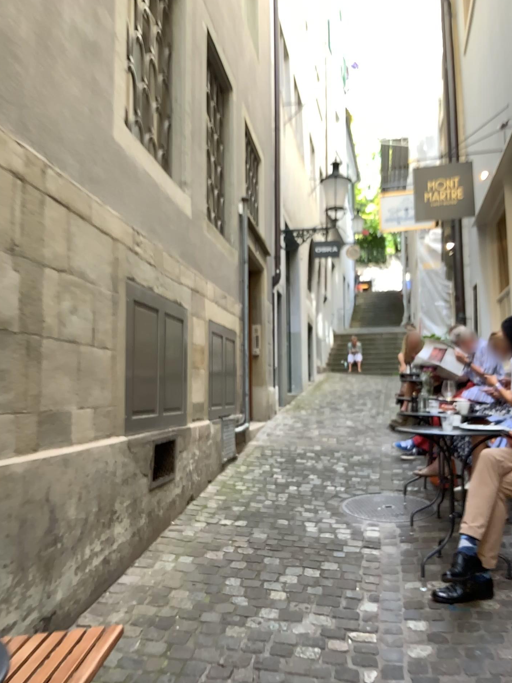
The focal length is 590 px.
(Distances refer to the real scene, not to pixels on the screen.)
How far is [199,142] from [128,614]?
3479mm

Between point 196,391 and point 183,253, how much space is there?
1.09m

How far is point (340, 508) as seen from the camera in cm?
423

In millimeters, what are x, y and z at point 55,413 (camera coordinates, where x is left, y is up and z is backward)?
(847, -304, -2488)

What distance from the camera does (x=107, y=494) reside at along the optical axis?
9.58 feet

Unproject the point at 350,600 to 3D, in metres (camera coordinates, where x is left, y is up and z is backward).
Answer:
(-0.45, -1.23, -2.80)

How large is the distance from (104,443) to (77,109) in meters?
1.60

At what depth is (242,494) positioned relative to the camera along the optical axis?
181 inches

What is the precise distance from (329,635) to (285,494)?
2.13 metres

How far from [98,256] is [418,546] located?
2432 mm

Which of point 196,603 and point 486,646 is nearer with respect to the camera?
point 486,646

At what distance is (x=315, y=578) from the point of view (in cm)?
305

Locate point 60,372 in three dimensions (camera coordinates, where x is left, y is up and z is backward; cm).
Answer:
(84, -13, -254)

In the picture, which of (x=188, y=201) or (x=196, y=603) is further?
(x=188, y=201)

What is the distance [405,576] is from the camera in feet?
10.0

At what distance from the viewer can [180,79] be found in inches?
179

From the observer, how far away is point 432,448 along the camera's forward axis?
170 inches

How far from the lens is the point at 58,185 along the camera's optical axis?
8.39 ft

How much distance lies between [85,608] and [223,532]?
123cm

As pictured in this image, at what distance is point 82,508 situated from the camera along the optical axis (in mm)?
2662

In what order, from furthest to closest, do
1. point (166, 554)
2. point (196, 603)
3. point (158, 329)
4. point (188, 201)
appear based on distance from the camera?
point (188, 201)
point (158, 329)
point (166, 554)
point (196, 603)

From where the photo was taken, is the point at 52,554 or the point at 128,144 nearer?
the point at 52,554

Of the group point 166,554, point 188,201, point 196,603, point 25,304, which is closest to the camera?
point 25,304
